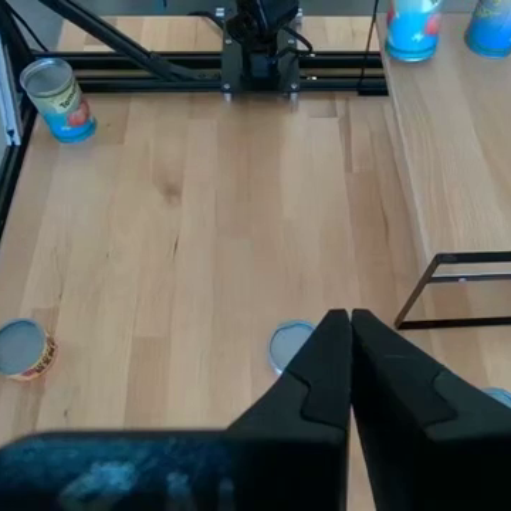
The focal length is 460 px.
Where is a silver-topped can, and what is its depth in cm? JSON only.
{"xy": [48, 78], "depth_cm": 62.1}
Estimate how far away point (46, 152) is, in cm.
68.0
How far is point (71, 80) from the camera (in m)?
0.631
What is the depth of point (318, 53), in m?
0.781
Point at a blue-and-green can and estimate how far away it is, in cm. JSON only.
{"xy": [493, 29], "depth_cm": 56.7}
